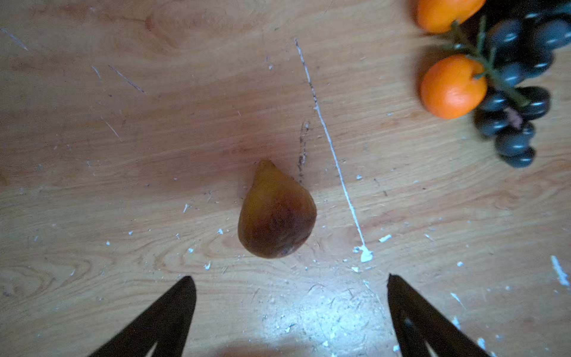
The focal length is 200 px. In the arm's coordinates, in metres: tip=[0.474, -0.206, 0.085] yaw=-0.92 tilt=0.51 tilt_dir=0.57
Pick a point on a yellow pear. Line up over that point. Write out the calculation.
Yellow pear: at (278, 213)
Going straight down, the gripper lands at: (285, 260)
Gap right in the image ≈ -0.004 m
Gap up in the image ≈ 0.029 m
Image right, in the arm's axes = (cos(yaw), sin(yaw)) = (cos(-0.92), sin(-0.92)) = (0.606, -0.796)
Image up, in the arm's axes = (-sin(yaw), cos(yaw)) = (0.796, 0.606)
Move = gap right × image right + gap up × image up = -0.004 × (0.606, -0.796) + 0.029 × (0.796, 0.606) = (0.021, 0.021) m
Goal = tip + move = (0.474, -0.206) + (0.021, 0.021) = (0.495, -0.185) m
Length of the move = √(0.021² + 0.021²) = 0.030 m
Lined up already (within 0.02 m)? 0.030 ≥ 0.02, so no
